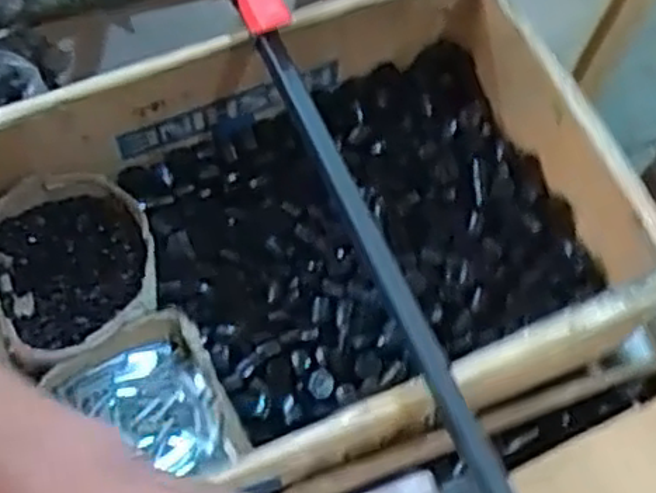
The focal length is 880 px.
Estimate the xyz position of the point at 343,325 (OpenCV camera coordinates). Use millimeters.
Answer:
(13, 69, 799)

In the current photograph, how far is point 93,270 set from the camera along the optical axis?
0.792m

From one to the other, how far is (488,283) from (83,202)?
38.2 cm

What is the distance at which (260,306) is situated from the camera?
2.730 ft

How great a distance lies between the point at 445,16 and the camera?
2.692 feet

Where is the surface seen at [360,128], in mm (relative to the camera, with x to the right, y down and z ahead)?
(32, -118, 874)

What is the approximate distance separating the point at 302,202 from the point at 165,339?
0.604 ft

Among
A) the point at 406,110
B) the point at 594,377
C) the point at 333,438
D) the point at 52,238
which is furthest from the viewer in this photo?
the point at 406,110

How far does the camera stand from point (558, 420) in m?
0.750

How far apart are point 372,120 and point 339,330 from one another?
22.4 centimetres

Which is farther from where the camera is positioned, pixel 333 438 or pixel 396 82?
pixel 396 82

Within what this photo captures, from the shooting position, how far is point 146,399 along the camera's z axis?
76.2 cm

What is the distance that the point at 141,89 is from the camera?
0.736m

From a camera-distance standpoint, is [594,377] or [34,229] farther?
[34,229]

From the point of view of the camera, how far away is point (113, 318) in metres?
0.750

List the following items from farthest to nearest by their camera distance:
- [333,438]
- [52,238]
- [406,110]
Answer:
[406,110] → [52,238] → [333,438]

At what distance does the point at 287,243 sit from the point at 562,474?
0.314 metres

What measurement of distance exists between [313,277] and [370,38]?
22.9 centimetres

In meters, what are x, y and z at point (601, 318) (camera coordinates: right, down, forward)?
(0.201, 0.051, 0.663)

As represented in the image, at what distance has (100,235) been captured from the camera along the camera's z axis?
80.3 centimetres

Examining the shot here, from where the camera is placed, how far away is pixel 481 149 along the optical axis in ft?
2.814

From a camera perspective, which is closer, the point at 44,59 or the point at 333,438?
the point at 333,438

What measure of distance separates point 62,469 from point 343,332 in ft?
1.284
